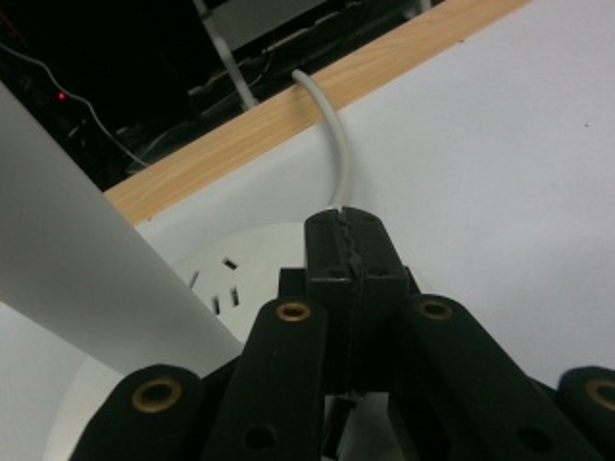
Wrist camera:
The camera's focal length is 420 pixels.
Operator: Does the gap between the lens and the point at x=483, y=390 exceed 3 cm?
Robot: Yes
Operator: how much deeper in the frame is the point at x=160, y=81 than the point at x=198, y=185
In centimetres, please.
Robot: 130.8 cm more distance.
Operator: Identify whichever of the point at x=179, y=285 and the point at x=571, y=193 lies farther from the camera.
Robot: The point at x=571, y=193 sits farther back.
